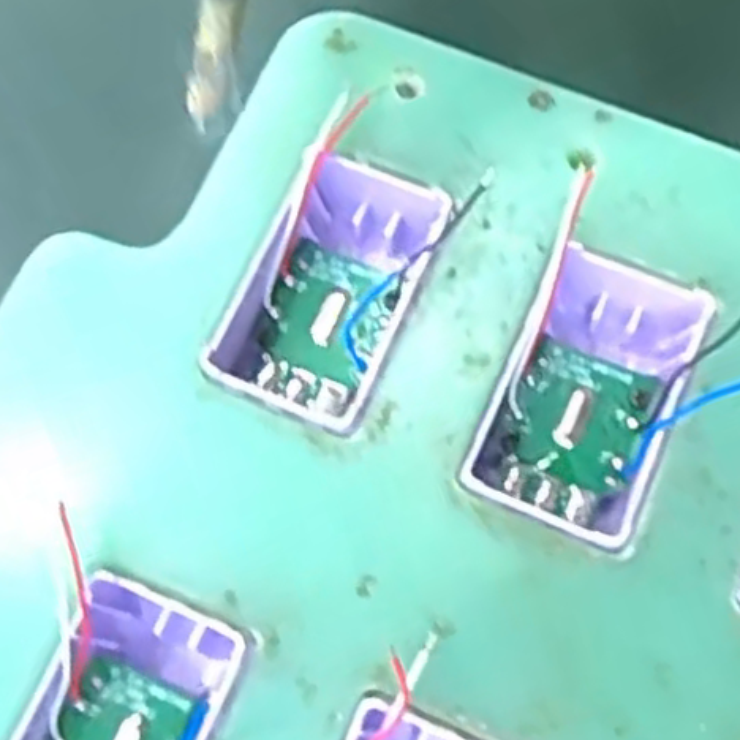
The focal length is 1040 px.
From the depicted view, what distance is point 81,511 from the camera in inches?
4.54

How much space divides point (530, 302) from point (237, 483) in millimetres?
39

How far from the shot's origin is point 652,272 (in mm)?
120

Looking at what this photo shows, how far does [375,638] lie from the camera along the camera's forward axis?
0.110m

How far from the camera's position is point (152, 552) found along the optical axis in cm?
11.4

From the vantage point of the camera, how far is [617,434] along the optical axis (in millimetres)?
123

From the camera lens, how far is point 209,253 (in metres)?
0.123

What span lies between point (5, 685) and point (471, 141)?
0.268 ft

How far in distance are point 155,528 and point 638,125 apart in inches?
2.92

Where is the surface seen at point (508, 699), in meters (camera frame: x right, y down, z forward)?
(0.014, 0.034, 0.108)

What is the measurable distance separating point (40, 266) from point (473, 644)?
2.64 inches

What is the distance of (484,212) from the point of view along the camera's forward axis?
0.405 feet

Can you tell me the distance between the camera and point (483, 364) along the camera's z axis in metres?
0.118

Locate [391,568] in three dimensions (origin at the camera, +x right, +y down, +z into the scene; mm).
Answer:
(2, 21, 112)

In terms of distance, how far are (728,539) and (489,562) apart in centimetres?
2.6

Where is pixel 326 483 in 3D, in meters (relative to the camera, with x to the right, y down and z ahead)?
(-0.005, 0.013, 0.115)

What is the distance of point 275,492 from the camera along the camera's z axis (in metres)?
0.115

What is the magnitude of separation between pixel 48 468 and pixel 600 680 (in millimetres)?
64
